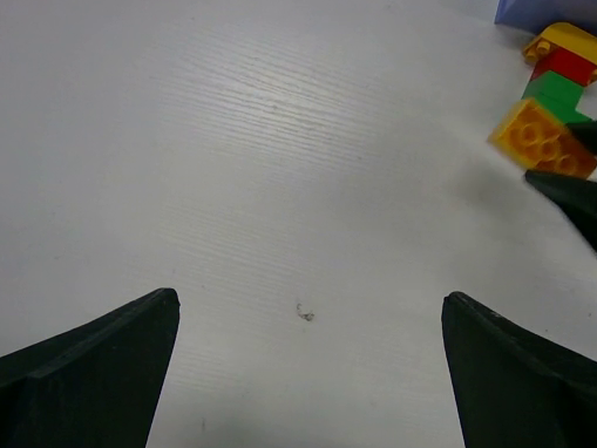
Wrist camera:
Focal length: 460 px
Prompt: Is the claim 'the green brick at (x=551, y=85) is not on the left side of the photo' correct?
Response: Yes.

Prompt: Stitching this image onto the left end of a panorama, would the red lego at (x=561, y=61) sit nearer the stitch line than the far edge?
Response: Yes.

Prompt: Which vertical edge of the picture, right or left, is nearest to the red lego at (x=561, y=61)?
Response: Right.

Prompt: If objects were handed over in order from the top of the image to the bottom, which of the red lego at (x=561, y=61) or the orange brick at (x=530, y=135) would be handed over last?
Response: The orange brick.

